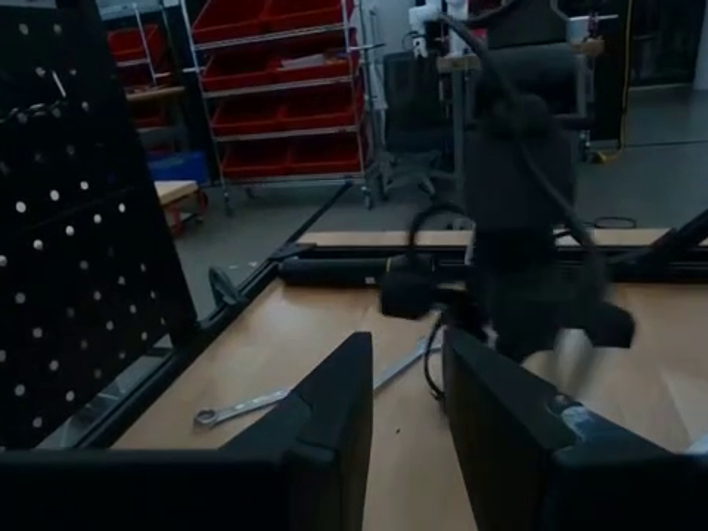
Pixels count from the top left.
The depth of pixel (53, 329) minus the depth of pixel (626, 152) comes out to -3561 mm.
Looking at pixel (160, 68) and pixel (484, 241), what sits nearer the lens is pixel (484, 241).
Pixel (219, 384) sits 495 mm from the camera.
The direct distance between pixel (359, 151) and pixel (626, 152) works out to 2312 mm.
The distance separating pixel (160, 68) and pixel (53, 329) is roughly 4412 mm.
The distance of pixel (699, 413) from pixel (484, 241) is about 250 mm.
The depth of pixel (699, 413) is 376 mm.
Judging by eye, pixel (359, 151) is 3456 mm from the camera.
